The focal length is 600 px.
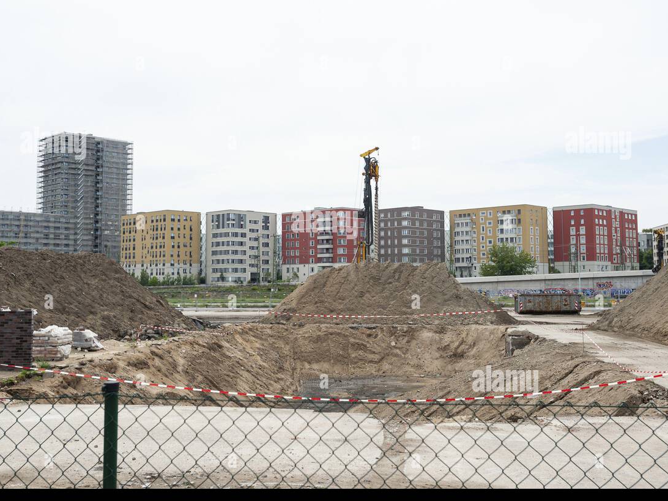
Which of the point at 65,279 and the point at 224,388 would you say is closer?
the point at 224,388

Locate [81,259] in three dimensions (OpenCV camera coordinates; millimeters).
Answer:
(-13034, 478, 30801)

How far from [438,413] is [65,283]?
19.8 meters

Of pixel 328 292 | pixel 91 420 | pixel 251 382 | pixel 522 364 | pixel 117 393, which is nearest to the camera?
pixel 117 393

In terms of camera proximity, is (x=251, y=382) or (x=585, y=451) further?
(x=251, y=382)

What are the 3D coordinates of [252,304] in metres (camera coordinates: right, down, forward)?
(-7.67, 5.15, 56.60)

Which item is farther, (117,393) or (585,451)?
(585,451)

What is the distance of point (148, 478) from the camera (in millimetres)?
5812

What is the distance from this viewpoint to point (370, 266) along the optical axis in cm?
3891

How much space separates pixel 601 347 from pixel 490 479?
1710 cm

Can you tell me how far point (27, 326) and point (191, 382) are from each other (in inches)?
226

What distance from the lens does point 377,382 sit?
80.5ft

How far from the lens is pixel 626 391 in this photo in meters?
11.1

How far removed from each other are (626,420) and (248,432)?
5652mm

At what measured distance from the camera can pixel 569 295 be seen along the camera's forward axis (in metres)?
42.9

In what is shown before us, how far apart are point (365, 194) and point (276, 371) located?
67.1ft

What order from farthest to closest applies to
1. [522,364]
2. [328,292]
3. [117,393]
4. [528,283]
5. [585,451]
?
[528,283], [328,292], [522,364], [585,451], [117,393]

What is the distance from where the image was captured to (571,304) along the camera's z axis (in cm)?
4273

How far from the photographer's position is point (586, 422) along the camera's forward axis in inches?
351

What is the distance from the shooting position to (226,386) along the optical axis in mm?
19953

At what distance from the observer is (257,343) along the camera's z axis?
27159 mm

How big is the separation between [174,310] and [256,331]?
18.2ft

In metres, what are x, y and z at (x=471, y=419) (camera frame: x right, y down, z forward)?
(2.16, 2.64, 9.43)
